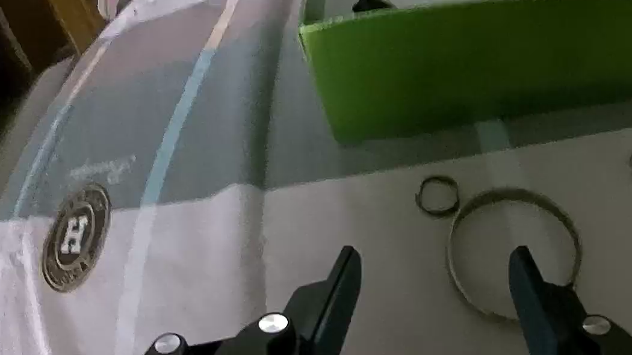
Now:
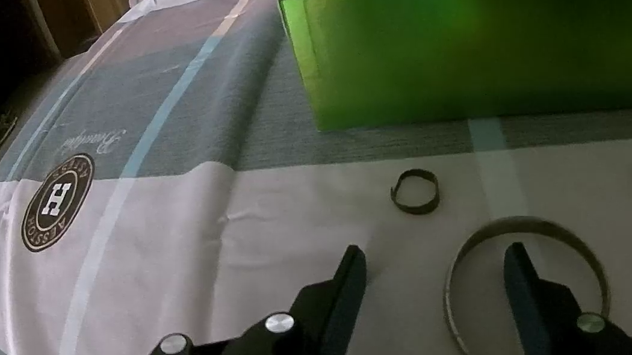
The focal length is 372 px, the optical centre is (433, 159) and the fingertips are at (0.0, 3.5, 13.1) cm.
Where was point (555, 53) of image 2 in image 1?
[551, 60]
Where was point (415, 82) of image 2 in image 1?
[424, 96]
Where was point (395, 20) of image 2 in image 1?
[407, 44]
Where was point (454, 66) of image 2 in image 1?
[461, 79]
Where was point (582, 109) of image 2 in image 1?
[574, 105]
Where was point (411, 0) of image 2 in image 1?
[421, 26]
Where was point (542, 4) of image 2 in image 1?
[537, 20]
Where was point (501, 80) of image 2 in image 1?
[502, 87]
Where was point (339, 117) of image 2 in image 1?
[355, 130]
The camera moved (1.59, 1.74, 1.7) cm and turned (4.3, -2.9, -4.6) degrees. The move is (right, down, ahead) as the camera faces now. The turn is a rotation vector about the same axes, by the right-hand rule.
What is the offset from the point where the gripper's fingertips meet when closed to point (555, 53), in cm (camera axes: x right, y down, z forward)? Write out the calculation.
Match in image 1: (551, 60)
Lens distortion: small
Corrected for the turn = (551, 60) rotated by (-4.3, 2.9, 4.6) degrees = (576, 98)
Parallax in y = 98 - 53 = 45 px
Pixels from centre = 98 - 159 = -61 px
Depth = (focal length * move down - pixels from centre * move ahead) / parallax = (372 * 1.74 - (-61) * 1.7) / 45 = (647.28 - (-103.7)) / 45 = 750.98 / 45 = 16.7 cm
Right of the camera ~ 5.9 cm
Down from the camera ~ -5.1 cm
From the fingertips = (right, down, depth) - fingertips = (5.9, -5.1, 16.7) - (0.0, 3.5, 13.1) = (5.9, -8.6, 3.6) cm
Between the fingers? no
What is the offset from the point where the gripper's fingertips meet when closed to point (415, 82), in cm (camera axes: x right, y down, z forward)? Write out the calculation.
Match in image 1: (424, 96)
Lens distortion: small
Corrected for the turn = (424, 96) rotated by (-4.3, 2.9, 4.6) degrees = (447, 125)
Parallax in y = 125 - 82 = 43 px
Pixels from centre = 125 - 159 = -34 px
Depth = (focal length * move down - pixels from centre * move ahead) / parallax = (372 * 1.74 - (-34) * 1.7) / 43 = (647.28 - (-57.8)) / 43 = 705.08 / 43 = 16.4 cm
Right of the camera = (x - centre x) * depth / focal length = (415 - 433) * 16.4 / 372 = -0.8 cm
Down from the camera = (y - centre y) * depth / focal length = (82 - 159) * 16.4 / 372 = -3.4 cm
From the fingertips = (right, down, depth) - fingertips = (-0.8, -3.4, 16.4) - (0.0, 3.5, 13.1) = (-0.8, -6.9, 3.3) cm
Between the fingers? no
